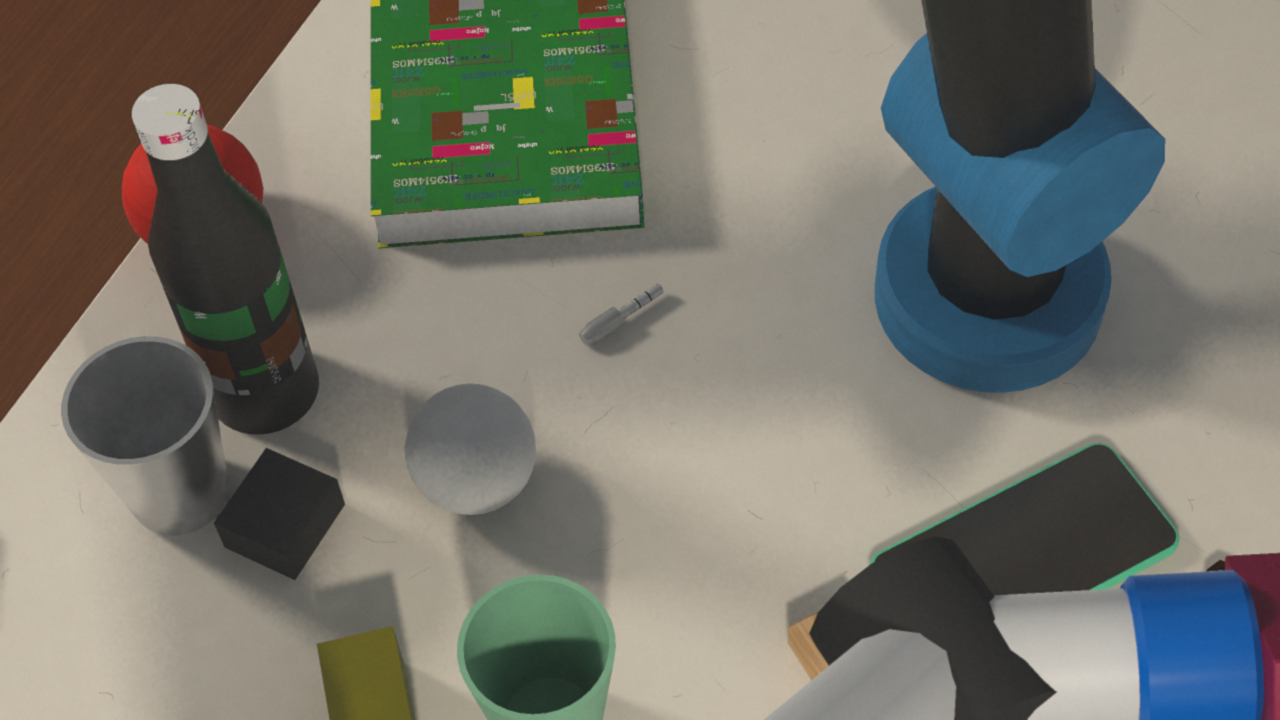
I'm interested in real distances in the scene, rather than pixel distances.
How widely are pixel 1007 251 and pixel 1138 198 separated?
84mm

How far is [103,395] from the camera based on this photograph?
39.29 inches

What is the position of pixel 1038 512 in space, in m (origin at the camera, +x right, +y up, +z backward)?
(0.203, -0.078, -1.013)

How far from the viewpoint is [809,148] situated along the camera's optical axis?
3.797 feet

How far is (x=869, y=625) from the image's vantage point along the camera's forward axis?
721mm

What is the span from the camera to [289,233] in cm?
113.5

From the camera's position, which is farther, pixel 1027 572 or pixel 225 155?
pixel 225 155

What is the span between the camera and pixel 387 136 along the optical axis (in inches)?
44.57

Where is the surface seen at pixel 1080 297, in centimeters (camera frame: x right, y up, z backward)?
(23.2, 3.3, -105.2)

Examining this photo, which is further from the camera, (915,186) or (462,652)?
(915,186)

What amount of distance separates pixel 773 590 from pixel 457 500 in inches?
6.49

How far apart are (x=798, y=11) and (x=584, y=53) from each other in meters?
0.144

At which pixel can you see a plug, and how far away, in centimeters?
(616, 317), 108.3 centimeters

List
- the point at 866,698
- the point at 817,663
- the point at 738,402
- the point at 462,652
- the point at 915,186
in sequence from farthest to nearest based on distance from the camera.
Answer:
1. the point at 915,186
2. the point at 738,402
3. the point at 817,663
4. the point at 462,652
5. the point at 866,698

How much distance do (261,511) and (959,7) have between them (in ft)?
1.414

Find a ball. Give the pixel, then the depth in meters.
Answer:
(470, 449), 0.982 meters

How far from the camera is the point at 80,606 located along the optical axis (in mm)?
1010

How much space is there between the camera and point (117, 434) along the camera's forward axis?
101.9 centimetres

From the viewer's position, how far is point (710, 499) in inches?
40.66
